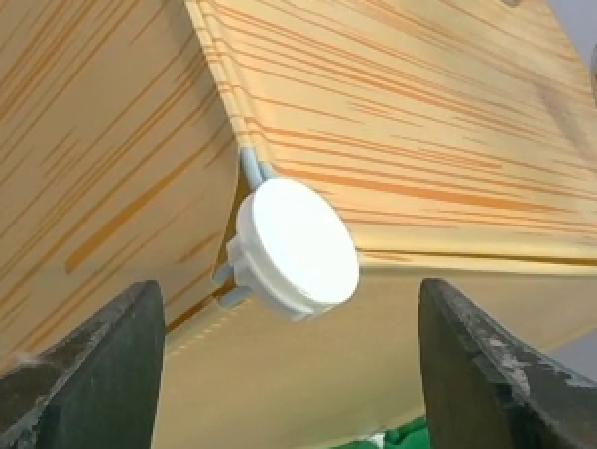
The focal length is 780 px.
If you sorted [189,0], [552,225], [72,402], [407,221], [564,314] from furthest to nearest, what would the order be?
1. [564,314]
2. [552,225]
3. [407,221]
4. [189,0]
5. [72,402]

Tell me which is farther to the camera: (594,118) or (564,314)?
(594,118)

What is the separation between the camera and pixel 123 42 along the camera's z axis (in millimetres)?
245

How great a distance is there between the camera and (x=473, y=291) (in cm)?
30.5

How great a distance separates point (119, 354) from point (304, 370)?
0.728ft

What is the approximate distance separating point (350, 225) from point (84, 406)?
142 millimetres

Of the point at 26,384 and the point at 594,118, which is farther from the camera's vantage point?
the point at 594,118

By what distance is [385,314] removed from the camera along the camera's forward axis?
287mm

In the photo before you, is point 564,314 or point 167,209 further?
point 564,314

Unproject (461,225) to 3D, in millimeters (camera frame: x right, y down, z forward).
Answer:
(59, 0, 280)

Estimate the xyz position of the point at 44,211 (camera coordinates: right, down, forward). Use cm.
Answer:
(-8.9, -0.5, 27.2)

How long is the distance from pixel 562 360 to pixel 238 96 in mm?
760

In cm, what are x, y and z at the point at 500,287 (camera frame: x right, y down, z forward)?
(8.3, 2.5, 31.9)

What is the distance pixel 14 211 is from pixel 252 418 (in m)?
0.167

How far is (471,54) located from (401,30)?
0.071 meters

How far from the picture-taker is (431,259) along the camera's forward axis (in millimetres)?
252

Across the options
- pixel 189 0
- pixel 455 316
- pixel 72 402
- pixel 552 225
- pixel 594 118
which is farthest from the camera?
pixel 594 118

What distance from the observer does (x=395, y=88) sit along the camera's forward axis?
305 mm

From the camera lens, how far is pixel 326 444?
601 millimetres

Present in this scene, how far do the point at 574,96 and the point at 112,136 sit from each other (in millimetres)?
354

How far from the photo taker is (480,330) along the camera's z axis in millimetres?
114

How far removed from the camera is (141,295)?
0.436ft

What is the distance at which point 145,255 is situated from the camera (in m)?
0.232
